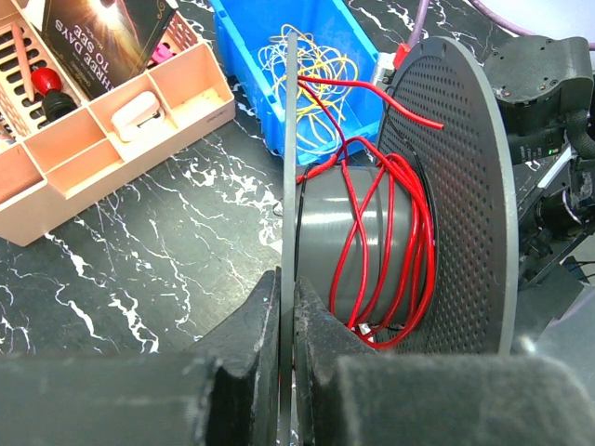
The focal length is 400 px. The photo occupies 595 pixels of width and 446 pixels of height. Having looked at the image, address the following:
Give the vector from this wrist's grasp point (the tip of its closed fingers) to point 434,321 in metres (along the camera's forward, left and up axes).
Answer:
(0.008, -0.058, -0.019)

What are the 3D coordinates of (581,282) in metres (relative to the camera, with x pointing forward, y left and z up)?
(0.533, -0.379, -0.080)

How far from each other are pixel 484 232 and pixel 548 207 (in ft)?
1.578

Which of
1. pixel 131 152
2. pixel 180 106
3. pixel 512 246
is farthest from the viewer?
pixel 180 106

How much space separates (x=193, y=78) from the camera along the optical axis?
54.0cm

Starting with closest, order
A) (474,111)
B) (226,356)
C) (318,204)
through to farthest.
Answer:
(226,356) → (474,111) → (318,204)

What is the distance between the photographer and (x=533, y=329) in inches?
20.02

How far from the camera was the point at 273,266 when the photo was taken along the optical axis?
1.664ft

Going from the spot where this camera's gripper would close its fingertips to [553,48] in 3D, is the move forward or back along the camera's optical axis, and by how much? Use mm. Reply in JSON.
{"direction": "forward", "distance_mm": 141}

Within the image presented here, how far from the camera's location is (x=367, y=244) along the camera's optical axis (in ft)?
0.557

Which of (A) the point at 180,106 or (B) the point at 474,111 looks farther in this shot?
(A) the point at 180,106

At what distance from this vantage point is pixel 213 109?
526mm

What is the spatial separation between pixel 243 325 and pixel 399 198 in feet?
0.356

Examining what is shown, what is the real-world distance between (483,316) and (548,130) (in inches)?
10.91

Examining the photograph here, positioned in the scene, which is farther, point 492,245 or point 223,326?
point 492,245

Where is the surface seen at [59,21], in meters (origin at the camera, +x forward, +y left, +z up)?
(0.493, 0.297, 0.250)

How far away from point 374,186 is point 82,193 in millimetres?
421

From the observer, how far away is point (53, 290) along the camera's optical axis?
47.5 centimetres

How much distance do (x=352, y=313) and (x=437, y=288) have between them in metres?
0.035

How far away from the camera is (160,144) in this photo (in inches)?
19.99

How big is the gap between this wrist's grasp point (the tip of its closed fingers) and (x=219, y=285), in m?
0.361

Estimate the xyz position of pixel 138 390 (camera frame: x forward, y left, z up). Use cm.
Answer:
(3.1, 1.2, -1.3)

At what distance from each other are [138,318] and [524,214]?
52.4cm

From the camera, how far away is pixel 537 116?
0.309m

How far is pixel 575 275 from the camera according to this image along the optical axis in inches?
21.20

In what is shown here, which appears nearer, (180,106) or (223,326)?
(223,326)

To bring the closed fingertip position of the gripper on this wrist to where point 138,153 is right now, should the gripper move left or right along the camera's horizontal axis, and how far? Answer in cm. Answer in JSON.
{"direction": "left", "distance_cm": 19.4}
